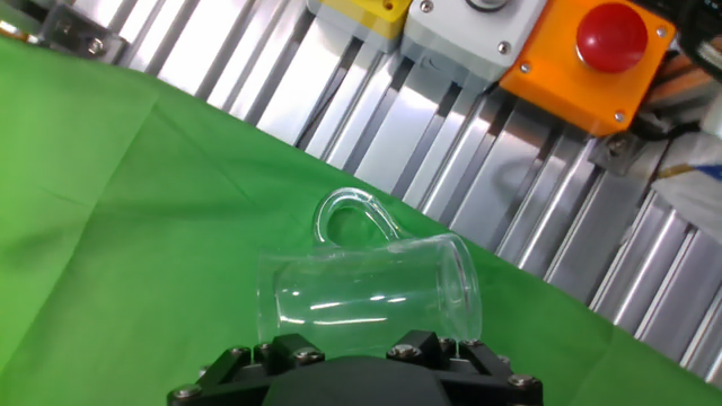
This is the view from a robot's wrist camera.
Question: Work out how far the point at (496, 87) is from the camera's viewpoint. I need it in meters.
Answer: That's 0.351 meters.

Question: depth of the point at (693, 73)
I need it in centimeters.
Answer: 28.3 centimeters or so.

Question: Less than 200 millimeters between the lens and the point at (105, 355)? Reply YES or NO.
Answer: NO

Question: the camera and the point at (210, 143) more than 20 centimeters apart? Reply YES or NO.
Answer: YES

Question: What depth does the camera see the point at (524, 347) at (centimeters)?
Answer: That's 36.4 centimeters.

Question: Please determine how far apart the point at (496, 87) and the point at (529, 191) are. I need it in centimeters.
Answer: 7.9 centimeters

